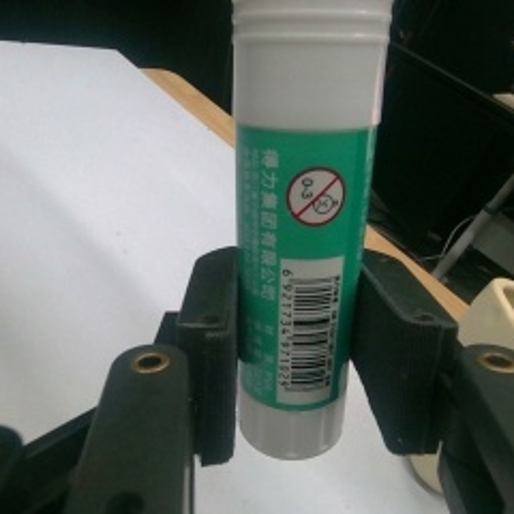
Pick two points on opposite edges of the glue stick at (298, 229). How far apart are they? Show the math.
Physical size ≈ 2.2 cm
Endpoints: (238, 229), (363, 229)
Size in the image = 363 - 238 = 125 px
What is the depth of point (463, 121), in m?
1.581
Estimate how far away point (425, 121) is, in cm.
172.5
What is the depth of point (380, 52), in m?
0.072
